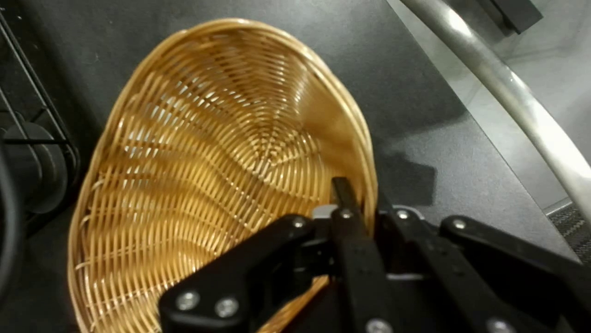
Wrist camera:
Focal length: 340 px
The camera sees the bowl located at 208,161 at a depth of 22.5 cm.
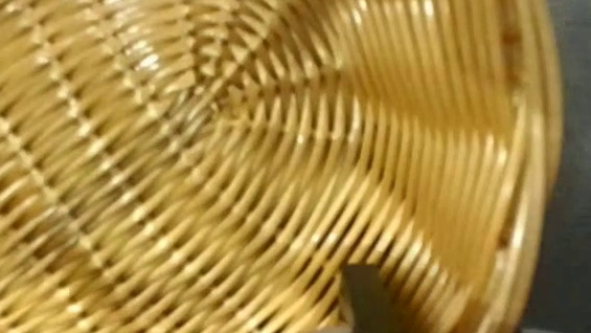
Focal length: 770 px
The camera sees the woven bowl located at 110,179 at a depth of 18.6 cm.
